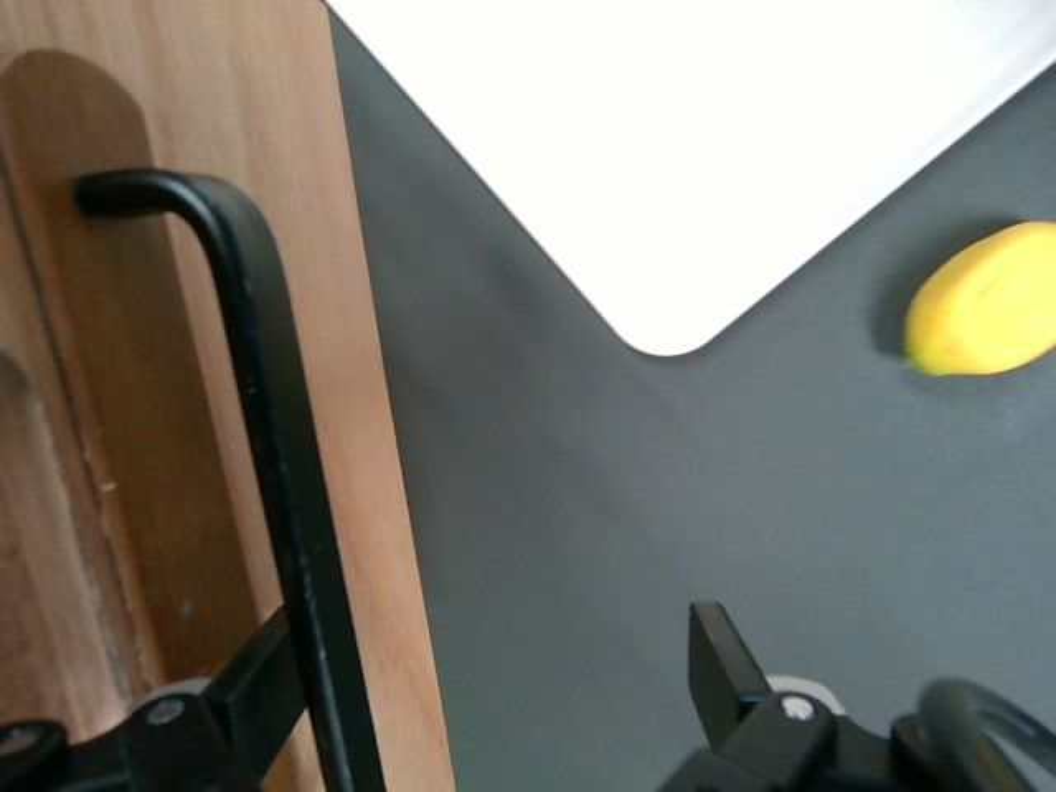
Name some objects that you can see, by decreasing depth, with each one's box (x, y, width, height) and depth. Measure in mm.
1. white board: [330, 0, 726, 355]; 338 mm
2. yellow lemon: [904, 221, 152, 154]; 288 mm
3. wooden drawer cabinet: [0, 0, 454, 792]; 131 mm

